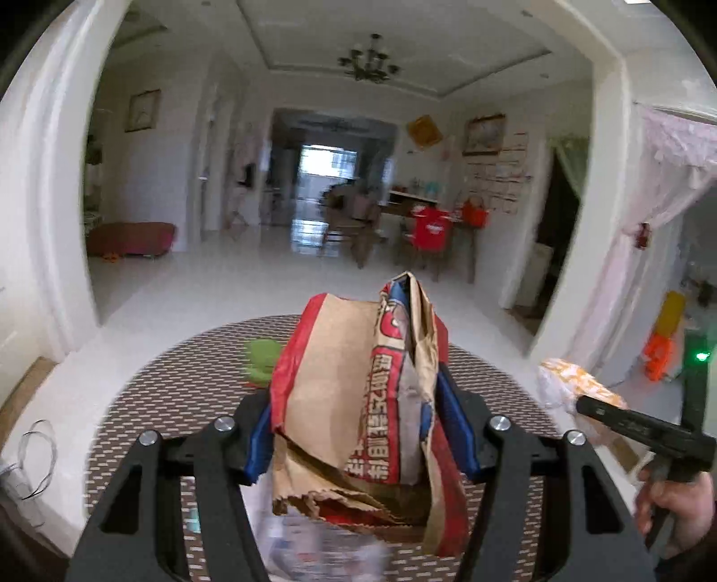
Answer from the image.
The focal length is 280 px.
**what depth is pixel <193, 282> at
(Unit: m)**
2.15 m.

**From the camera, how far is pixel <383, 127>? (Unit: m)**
4.45 m.

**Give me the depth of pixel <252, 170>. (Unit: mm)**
4083 mm.

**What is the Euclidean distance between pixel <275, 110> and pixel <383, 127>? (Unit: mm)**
2007 mm.

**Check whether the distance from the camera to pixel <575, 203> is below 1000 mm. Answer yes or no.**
No.

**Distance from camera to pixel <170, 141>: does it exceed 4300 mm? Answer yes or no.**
No.

